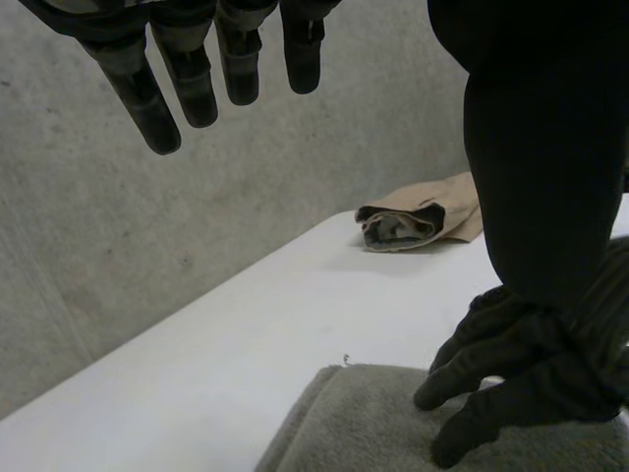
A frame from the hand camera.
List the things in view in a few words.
Black robot hands, folded grey cloth, rolled beige cloth, white table, grey wall
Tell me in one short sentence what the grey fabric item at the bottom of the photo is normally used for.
It looks like a towel, which is normally used for drying or wiping things.
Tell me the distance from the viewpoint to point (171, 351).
Approx. 563 mm.
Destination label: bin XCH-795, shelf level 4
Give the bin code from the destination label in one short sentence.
The bin code is XCH-795.
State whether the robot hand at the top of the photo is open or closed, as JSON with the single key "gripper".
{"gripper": "open"}
